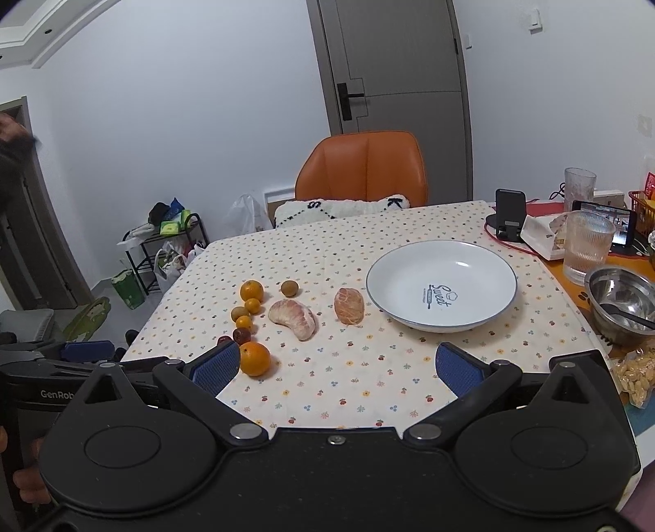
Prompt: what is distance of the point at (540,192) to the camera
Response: About 108.1 cm from the camera.

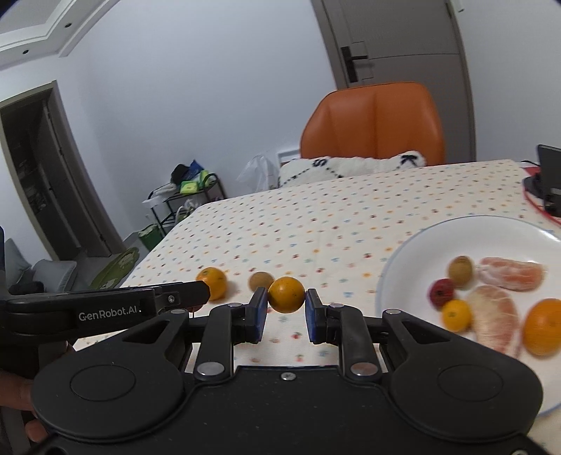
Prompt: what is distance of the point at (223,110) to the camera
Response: About 165.4 cm from the camera.

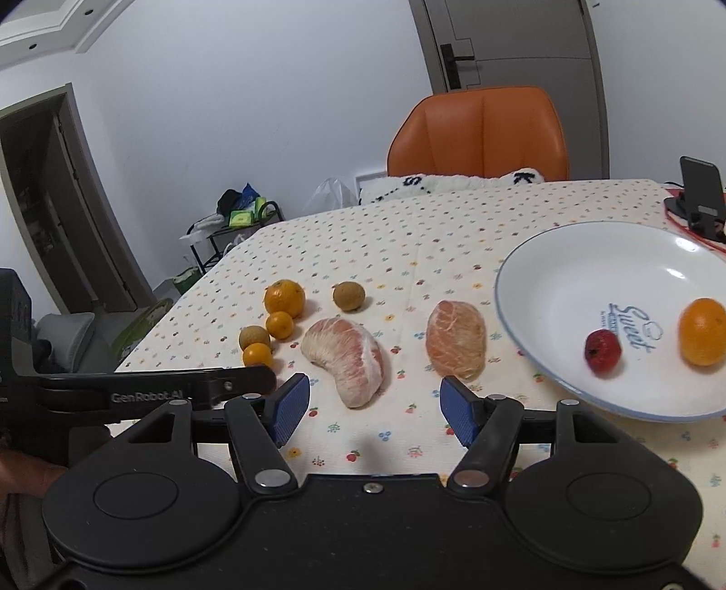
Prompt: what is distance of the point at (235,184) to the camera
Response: About 189.2 cm from the camera.

